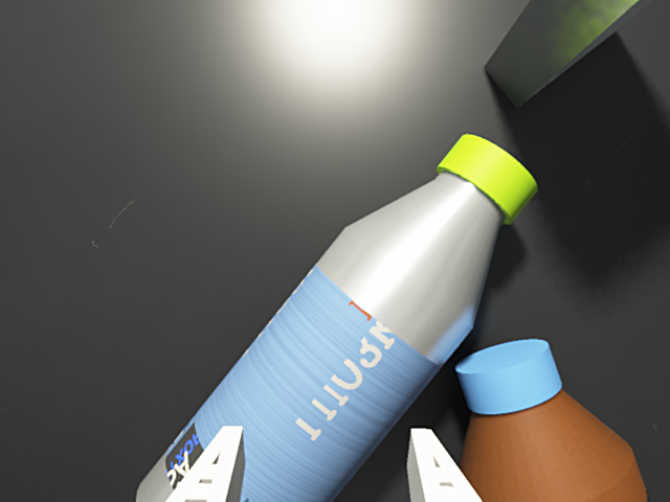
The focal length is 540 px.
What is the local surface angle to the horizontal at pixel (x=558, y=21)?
About 90°.
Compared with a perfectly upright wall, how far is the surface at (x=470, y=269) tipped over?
About 50°.
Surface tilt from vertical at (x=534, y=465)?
About 56°.
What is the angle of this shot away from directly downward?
About 2°.
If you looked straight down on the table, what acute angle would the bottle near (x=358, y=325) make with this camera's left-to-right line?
About 51°.
